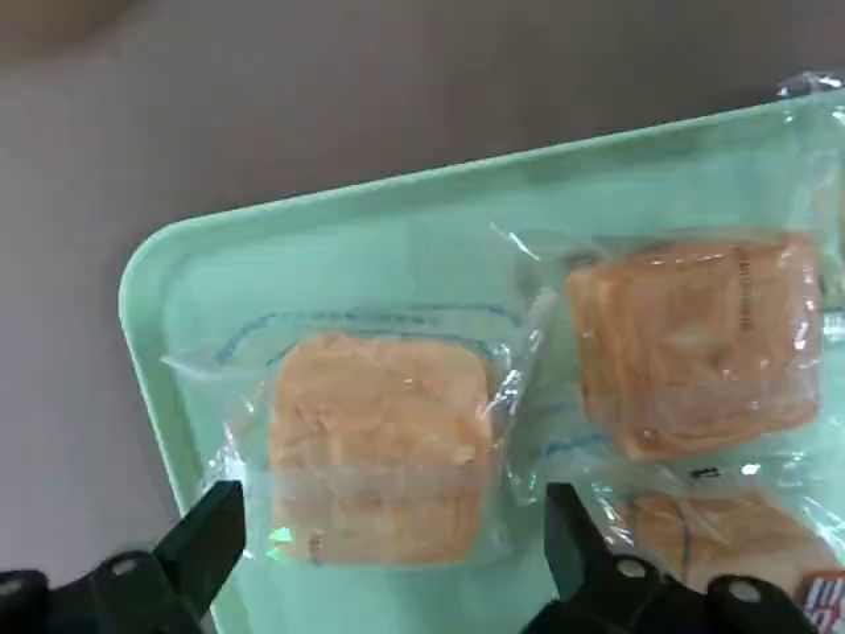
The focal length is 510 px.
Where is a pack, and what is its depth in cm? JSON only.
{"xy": [376, 449], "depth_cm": 17.2}
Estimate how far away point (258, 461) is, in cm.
20.9
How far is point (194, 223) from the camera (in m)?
0.194
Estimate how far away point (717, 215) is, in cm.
20.7
